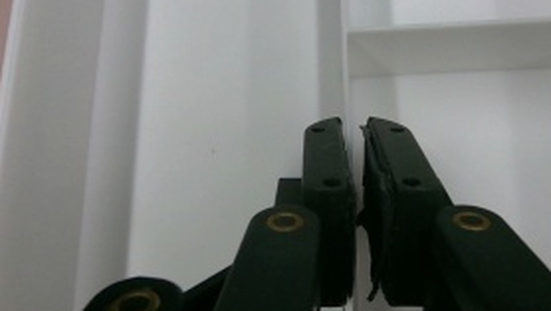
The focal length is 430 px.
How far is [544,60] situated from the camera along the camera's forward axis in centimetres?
15.2

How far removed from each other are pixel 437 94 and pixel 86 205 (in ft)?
0.478

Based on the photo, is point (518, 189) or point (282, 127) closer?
point (518, 189)

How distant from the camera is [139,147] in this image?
0.606 ft

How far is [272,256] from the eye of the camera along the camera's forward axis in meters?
0.066

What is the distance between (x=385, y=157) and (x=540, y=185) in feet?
0.301

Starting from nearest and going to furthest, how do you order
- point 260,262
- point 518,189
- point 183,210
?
1. point 260,262
2. point 518,189
3. point 183,210

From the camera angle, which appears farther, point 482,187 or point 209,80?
point 209,80

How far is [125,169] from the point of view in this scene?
0.182 metres

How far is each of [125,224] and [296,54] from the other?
0.321ft

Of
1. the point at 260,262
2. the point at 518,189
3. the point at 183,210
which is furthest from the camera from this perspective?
the point at 183,210

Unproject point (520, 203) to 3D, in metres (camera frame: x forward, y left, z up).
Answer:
(0.147, -0.089, -0.017)

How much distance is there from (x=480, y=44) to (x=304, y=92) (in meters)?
0.070

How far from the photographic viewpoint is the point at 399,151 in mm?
95

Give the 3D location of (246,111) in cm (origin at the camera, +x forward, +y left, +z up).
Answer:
(18.3, 1.1, 1.8)

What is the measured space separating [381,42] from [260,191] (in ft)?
0.235

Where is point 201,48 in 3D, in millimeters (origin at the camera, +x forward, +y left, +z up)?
(196, 32, 47)

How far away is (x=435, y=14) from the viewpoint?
0.170 m

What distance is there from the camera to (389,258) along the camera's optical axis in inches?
3.22

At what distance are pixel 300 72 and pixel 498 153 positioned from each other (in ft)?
0.280

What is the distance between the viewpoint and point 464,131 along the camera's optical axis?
0.516ft

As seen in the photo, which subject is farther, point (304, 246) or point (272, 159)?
point (272, 159)

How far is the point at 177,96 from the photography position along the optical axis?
0.626 ft
